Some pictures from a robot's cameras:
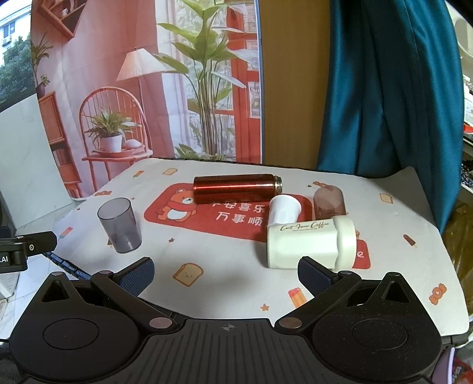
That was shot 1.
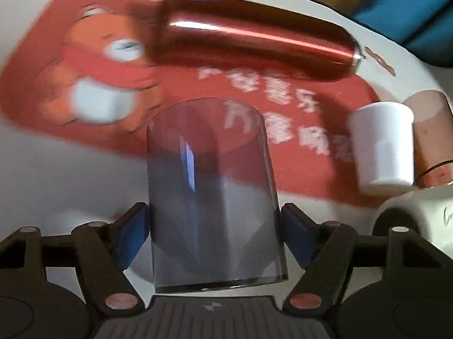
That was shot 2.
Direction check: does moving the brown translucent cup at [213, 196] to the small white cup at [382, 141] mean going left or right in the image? right
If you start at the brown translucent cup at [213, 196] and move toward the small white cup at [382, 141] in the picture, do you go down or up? up
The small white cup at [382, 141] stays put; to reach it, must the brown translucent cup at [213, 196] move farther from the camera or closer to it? farther
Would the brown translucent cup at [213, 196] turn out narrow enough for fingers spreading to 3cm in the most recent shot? no
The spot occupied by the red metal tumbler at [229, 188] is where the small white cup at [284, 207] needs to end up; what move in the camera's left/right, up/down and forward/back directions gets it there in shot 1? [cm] 10.4 to the left, then 4.1 up, then 9.2 forward
